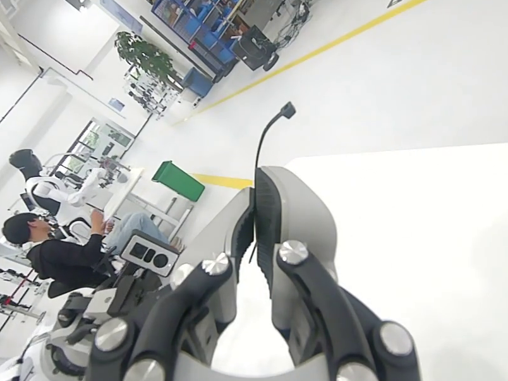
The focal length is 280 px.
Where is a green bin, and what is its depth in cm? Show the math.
Location: (169, 175)
Endpoints: (158, 168), (202, 192)
Span in pixels = √((202 − 158)² + (192 − 168)²) = 50 px
True span ≈ 48.3 cm
Depth = focal length × true span / span in pixels = 280 × 48.3 / 50 = 270.5 cm
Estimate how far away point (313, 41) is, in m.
2.88
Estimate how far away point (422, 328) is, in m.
0.28
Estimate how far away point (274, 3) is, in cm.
397.8
